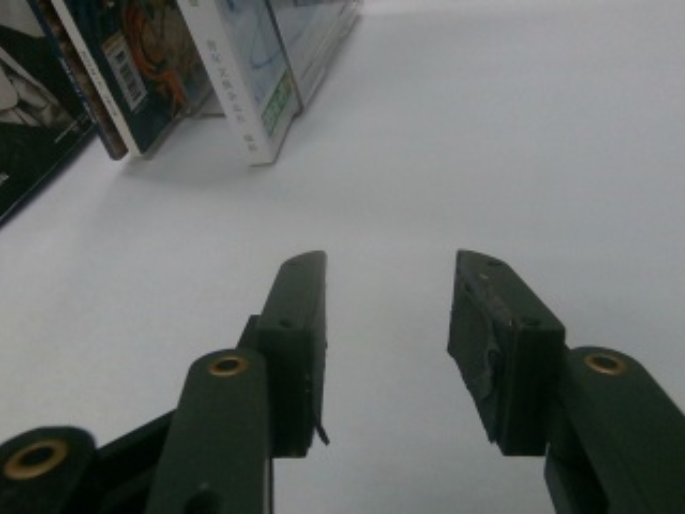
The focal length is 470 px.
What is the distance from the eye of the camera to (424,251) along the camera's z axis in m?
0.194

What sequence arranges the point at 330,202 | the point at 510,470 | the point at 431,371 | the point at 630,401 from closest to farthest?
the point at 630,401 → the point at 510,470 → the point at 431,371 → the point at 330,202

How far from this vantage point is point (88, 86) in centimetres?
25.1

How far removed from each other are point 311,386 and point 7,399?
0.606ft

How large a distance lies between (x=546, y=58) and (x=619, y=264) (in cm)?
15.2

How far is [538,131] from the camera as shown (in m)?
0.226

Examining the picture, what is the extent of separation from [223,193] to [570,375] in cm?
21.5

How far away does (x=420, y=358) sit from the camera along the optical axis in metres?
0.164

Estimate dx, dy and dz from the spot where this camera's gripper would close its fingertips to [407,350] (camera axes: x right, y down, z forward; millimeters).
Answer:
(13, 27, 55)

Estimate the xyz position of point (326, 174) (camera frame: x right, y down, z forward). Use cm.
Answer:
(-0.8, -4.3, 24.2)

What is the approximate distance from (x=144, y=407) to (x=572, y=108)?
239 millimetres

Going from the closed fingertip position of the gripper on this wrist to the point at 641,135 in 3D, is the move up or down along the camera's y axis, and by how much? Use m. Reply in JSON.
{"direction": "up", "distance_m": 0.062}

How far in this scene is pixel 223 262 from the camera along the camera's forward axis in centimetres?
21.8

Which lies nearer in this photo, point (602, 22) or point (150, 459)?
point (150, 459)

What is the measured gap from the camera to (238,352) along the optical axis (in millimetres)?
73

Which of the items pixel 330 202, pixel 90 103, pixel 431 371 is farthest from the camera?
pixel 90 103

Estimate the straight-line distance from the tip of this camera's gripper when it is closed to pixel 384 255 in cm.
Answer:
8.7

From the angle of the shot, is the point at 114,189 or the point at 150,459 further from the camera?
the point at 114,189

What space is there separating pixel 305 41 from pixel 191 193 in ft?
0.370

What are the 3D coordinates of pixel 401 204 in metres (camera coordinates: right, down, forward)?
(0.027, -0.024, 0.215)

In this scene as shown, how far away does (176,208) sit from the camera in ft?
0.829

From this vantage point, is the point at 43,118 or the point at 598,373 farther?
the point at 43,118

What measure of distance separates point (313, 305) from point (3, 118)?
298mm

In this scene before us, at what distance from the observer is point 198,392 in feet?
0.209

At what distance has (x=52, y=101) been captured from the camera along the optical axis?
0.305m

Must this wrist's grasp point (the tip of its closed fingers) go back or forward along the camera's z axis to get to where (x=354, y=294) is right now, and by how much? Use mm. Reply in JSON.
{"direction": "forward", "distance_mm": 76}

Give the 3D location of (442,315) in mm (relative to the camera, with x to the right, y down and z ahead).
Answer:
(37, 22, 173)
